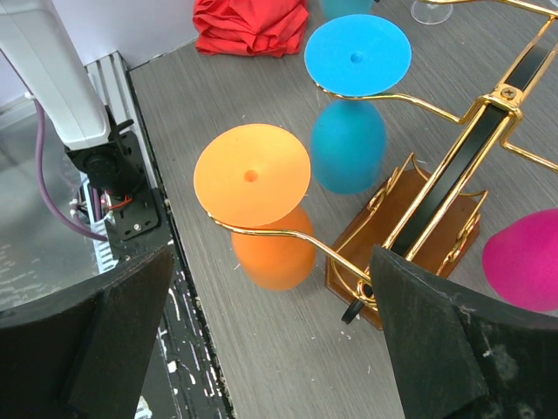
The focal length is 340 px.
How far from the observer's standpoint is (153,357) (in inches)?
18.45

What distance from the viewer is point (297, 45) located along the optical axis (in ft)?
1.978

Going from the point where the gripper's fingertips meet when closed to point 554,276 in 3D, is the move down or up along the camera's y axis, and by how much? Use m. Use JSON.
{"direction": "down", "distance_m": 0.031}

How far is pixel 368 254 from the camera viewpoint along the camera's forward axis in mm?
453

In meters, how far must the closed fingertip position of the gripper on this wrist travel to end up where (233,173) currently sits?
0.088

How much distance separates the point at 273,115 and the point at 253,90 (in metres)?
0.068

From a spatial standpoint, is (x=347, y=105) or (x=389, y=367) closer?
(x=347, y=105)

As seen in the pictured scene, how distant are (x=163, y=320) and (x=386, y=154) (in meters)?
0.407

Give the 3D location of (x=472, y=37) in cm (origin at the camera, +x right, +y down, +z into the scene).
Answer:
(32.5, -28.8, 55.7)

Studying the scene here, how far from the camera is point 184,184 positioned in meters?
0.560

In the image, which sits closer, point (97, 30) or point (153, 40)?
point (97, 30)

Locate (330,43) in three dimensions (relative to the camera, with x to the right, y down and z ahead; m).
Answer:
(0.041, -0.126, 0.253)

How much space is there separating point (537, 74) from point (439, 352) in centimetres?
20.6

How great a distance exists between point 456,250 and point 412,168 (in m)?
0.193

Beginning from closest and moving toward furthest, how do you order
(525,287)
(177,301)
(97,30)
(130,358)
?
(130,358)
(525,287)
(177,301)
(97,30)

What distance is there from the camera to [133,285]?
11.0cm

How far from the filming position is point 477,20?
1.859 feet

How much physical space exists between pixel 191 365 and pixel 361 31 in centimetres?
43.4

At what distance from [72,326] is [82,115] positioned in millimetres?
384

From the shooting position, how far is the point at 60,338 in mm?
73

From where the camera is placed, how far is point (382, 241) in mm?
456

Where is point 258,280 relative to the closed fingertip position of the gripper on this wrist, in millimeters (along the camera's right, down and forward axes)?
(-13, 48, 186)

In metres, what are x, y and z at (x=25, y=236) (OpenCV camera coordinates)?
(-0.422, 0.040, 0.575)

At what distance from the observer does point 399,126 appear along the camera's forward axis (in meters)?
0.525

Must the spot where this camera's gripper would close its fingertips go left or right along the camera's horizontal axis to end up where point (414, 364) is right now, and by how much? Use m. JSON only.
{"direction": "right", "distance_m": 0.045}

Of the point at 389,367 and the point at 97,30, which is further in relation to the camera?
the point at 97,30

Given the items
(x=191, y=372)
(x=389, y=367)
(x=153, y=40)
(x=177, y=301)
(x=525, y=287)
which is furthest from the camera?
(x=153, y=40)
